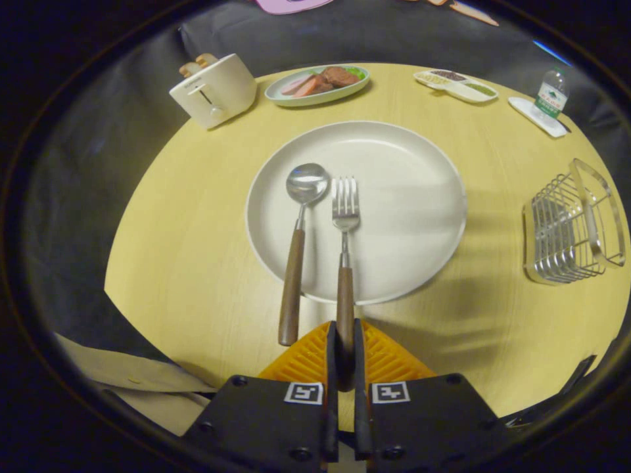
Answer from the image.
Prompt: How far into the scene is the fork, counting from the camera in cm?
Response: I'd estimate 19.2 cm.

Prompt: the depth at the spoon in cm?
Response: Maybe 20.1 cm.

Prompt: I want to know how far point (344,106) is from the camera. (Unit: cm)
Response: 28.9 cm or so.

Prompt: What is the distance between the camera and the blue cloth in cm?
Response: This photo doesn't show any blue cloth.

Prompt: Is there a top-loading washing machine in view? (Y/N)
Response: N.

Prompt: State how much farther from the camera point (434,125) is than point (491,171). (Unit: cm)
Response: 4.7 cm more distance.

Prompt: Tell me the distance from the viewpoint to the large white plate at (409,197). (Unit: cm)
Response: It's about 19.4 cm away.

